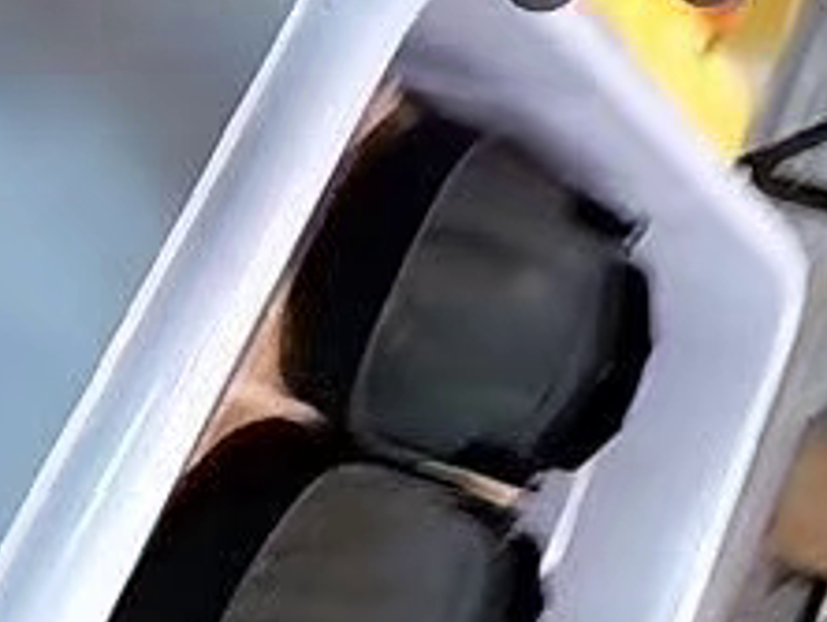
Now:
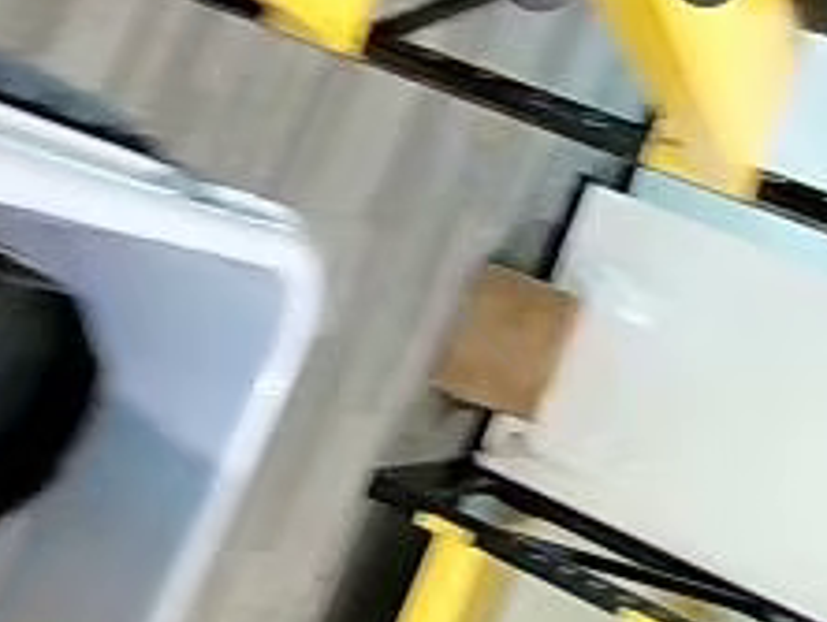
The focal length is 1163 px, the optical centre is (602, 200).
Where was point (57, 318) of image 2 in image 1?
[624, 310]
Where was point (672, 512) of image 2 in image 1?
out of view
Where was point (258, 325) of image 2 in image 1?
[775, 327]
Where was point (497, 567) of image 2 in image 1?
out of view
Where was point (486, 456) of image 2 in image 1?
out of view
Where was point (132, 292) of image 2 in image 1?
[669, 301]
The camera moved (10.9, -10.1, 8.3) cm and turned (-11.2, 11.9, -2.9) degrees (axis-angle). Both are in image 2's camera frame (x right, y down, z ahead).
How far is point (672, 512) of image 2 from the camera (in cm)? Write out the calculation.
Same point in image 1: out of view, so can't triangulate
Depth ≈ 187.6 cm
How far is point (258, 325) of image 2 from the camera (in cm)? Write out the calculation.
Same point in image 1: (775, 327)
Lens distortion: small
Corrected for the turn = (775, 327) rotated by (11.2, -11.9, 2.9) degrees = (531, 100)
Disparity in x = 531 − 258 = 273 px
Pixels from centre = 531 − 602 = -71 px
Depth = (focal length × move right − pixels from centre × move ahead) / disparity = (1163 × 10.9 − (-71) × 8.3) / 273 = (12676.7 − (-589.3)) / 273 = 13266 / 273 = 48.6 cm
